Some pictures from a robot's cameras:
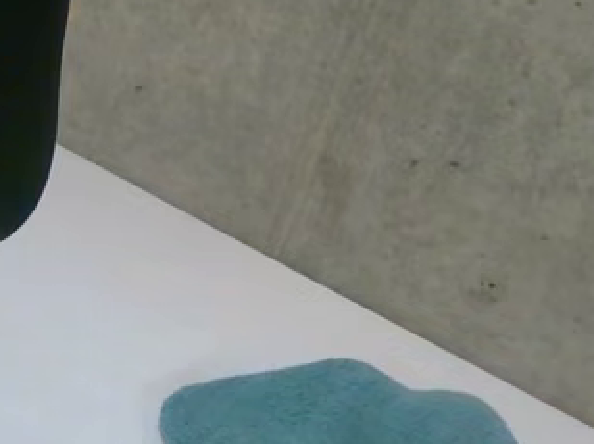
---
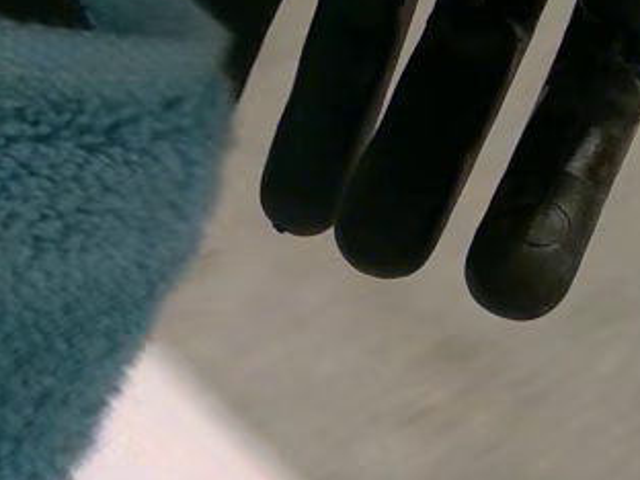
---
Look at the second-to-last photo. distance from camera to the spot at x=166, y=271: 0.69 m
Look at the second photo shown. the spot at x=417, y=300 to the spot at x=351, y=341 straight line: 0.06 m
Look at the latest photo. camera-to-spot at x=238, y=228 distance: 0.61 m
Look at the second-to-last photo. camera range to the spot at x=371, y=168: 0.73 m
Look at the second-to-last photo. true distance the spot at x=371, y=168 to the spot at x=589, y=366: 0.27 m
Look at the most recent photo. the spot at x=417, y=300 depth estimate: 0.59 m
